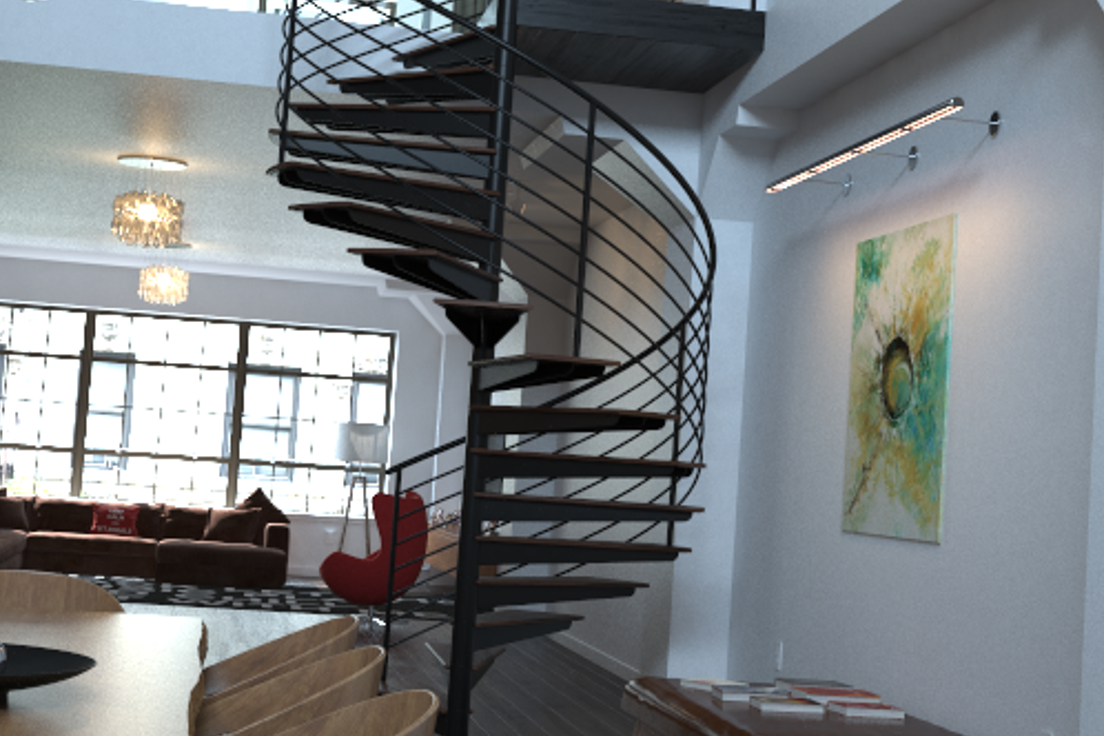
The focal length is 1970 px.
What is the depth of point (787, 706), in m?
6.860
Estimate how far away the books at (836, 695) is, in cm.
722.2
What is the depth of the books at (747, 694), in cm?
712.7
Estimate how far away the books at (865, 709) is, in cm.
689.7
